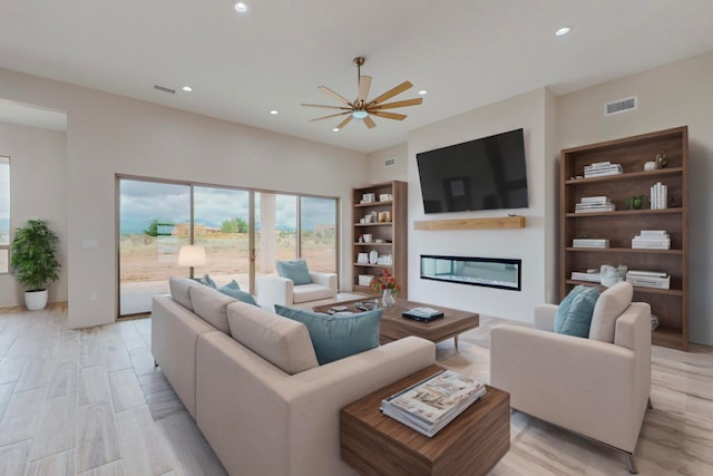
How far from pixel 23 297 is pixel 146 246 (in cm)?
271

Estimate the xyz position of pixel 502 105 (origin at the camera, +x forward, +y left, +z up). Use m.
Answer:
(4.52, -2.11, 1.91)

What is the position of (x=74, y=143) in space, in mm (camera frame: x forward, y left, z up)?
(4074, 3670, 1231)

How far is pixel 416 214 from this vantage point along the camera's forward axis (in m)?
5.84

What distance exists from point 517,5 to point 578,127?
7.65 feet

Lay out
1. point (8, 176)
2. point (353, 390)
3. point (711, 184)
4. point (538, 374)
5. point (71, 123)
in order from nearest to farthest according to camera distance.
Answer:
point (353, 390), point (538, 374), point (711, 184), point (71, 123), point (8, 176)

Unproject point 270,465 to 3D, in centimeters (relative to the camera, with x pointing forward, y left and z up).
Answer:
(121, 33, -88)

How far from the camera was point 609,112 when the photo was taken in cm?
398

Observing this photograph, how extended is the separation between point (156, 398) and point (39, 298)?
4575 mm

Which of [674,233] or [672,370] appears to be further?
[674,233]

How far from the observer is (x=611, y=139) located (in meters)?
3.89

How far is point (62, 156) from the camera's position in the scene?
5668 mm

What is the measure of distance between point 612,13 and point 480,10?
117 centimetres

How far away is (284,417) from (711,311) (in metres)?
4.66

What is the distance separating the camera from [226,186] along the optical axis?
5395 mm

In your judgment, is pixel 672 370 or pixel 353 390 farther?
pixel 672 370

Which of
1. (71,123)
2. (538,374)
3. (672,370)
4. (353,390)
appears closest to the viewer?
(353,390)

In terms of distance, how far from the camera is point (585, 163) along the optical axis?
4.21 m

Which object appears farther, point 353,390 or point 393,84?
point 393,84

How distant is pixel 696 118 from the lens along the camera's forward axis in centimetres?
344

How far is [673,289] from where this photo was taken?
3.44m

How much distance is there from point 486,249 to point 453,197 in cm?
96

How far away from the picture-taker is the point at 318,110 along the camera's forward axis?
16.0 feet
